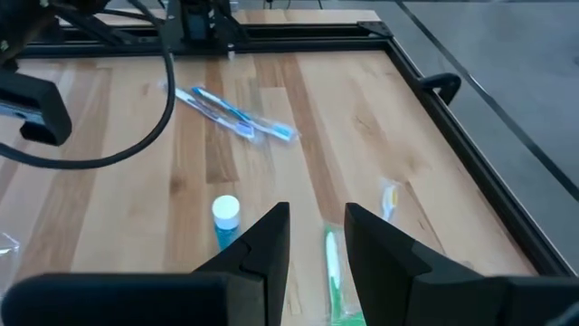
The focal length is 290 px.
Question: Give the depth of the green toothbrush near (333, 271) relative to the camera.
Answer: 30.0 centimeters

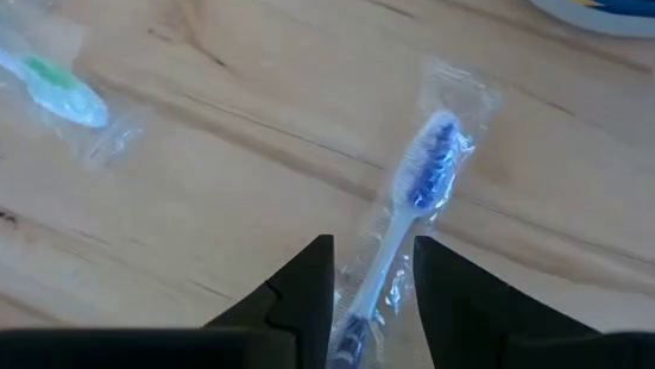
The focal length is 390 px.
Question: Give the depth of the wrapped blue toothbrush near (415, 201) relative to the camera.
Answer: 12.0 centimeters

